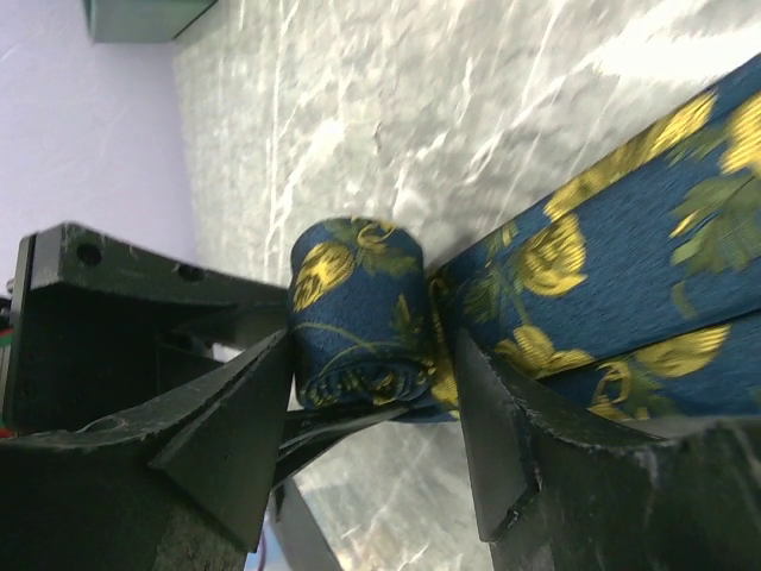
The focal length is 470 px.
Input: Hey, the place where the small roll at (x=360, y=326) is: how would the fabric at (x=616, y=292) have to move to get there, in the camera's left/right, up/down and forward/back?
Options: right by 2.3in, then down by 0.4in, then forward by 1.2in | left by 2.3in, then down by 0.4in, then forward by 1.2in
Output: left by 2.3in, then down by 0.4in, then forward by 1.2in
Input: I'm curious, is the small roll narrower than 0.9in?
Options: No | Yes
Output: No
